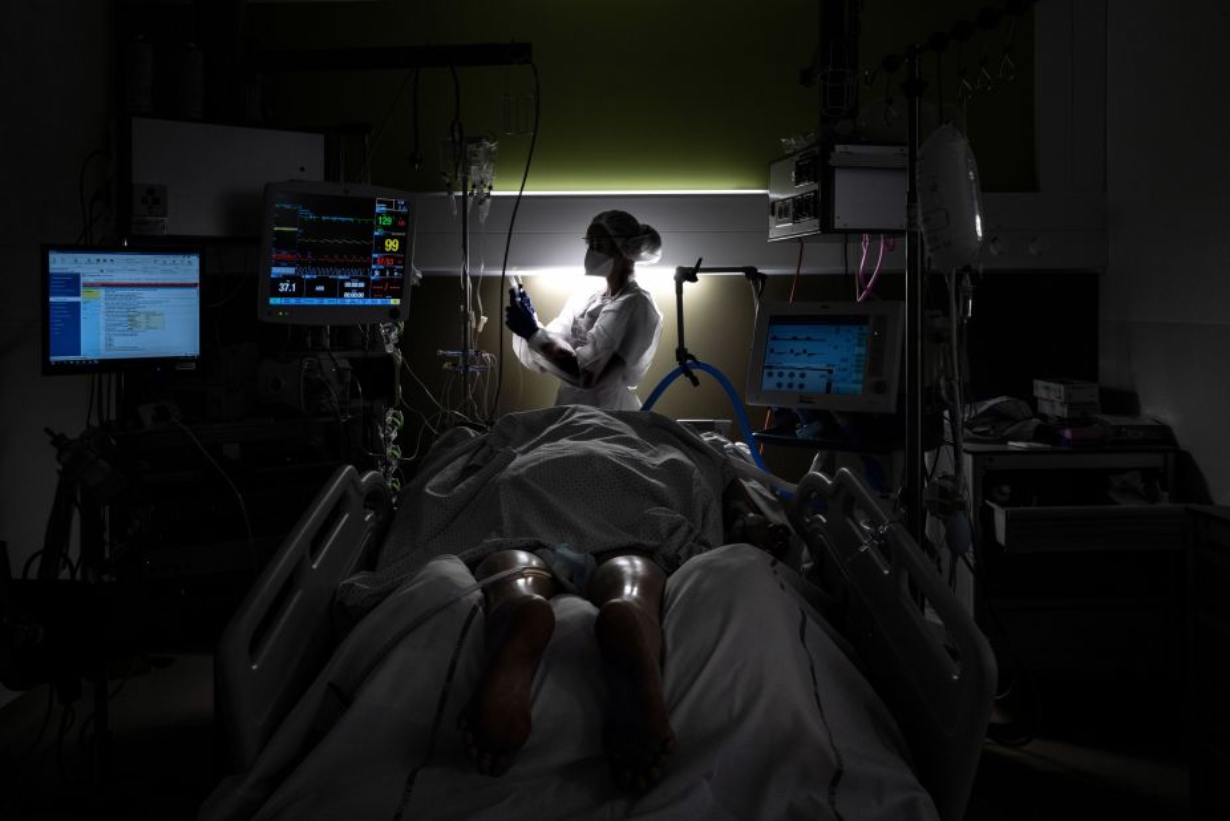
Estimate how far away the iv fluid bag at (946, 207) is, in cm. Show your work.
Edge pixels: (944, 125), (956, 271)
Actual size ≈ 31.2 cm
Apparent size = √((956 - 944)² + (271 - 125)²) = 146 px
Focal length ≈ 990 px
Distance from the camera = focal length × actual size / apparent size = 990 × 31.2 / 146 = 211.6 cm
